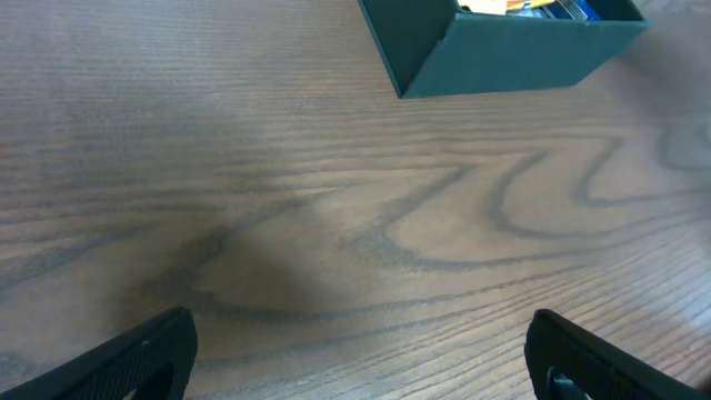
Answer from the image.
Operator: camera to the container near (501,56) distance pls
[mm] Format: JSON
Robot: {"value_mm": 265}
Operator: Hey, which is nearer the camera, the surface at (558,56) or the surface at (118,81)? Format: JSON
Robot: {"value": "surface at (118,81)"}
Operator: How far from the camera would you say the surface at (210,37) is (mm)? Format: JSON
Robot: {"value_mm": 241}
